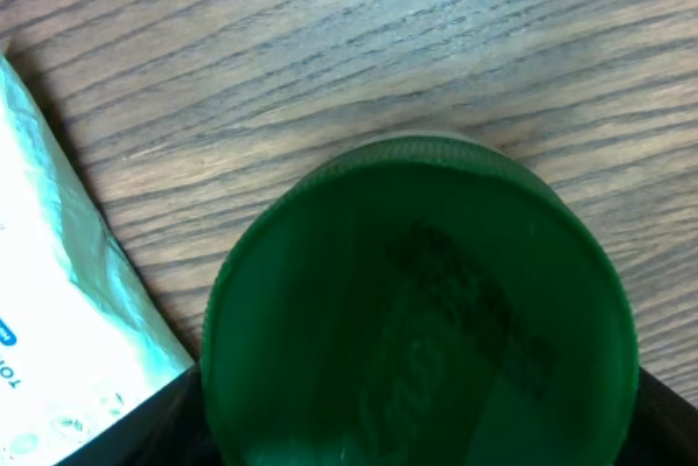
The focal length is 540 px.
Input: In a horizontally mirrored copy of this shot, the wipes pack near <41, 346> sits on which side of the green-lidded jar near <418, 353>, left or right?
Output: Right.
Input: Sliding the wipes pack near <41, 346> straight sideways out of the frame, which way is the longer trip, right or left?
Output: Right.
